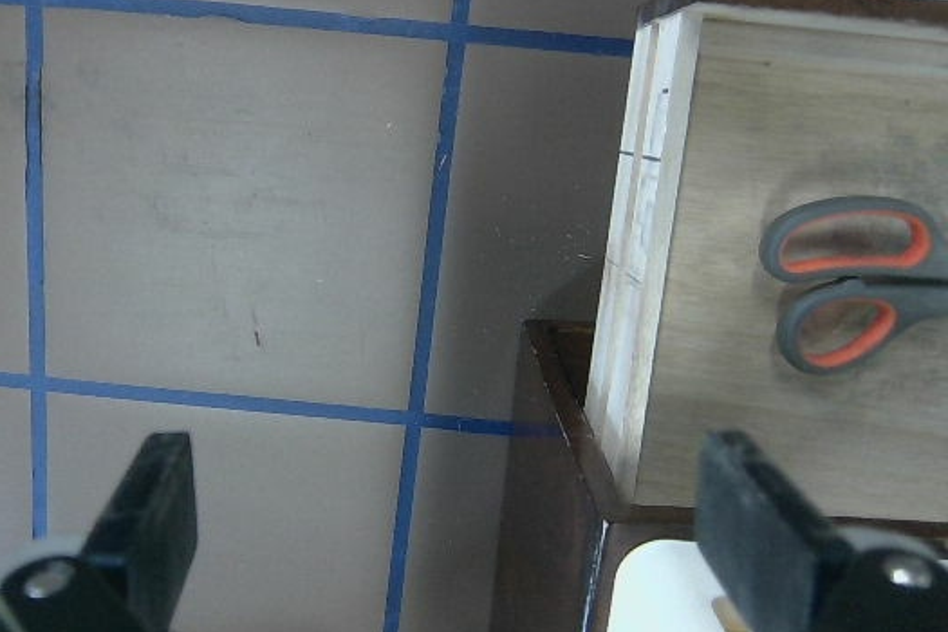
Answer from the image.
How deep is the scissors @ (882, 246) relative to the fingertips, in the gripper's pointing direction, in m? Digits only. 0.214
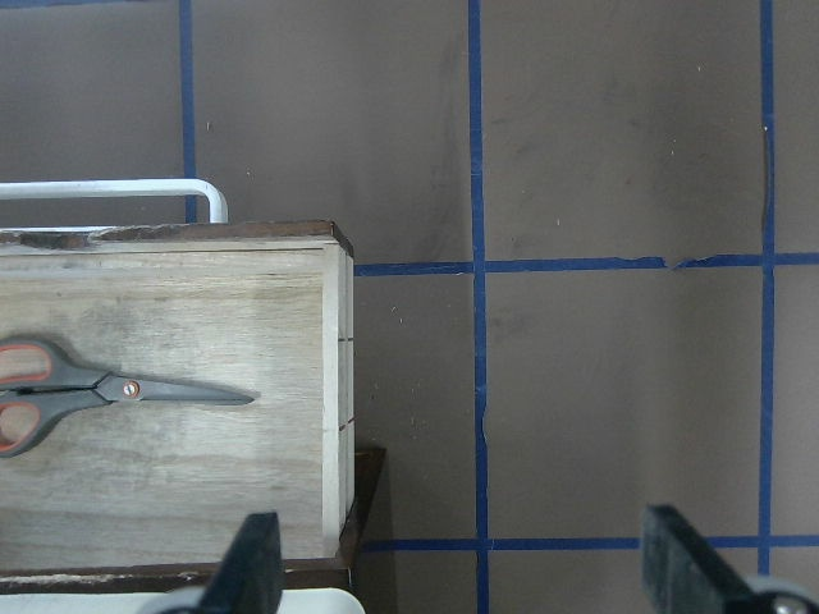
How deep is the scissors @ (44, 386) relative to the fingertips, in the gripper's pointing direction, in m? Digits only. 0.227
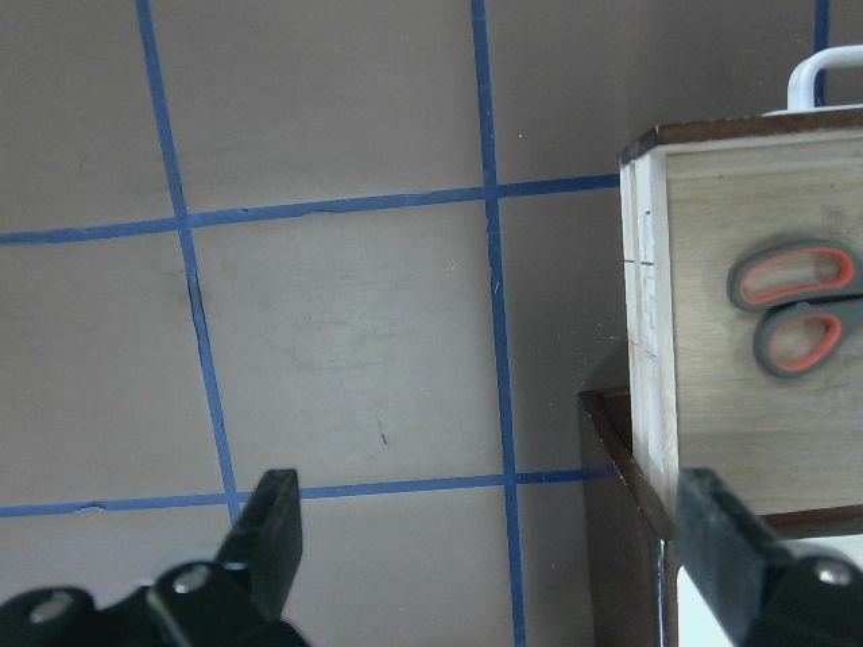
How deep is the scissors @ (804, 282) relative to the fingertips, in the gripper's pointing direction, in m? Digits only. 0.219
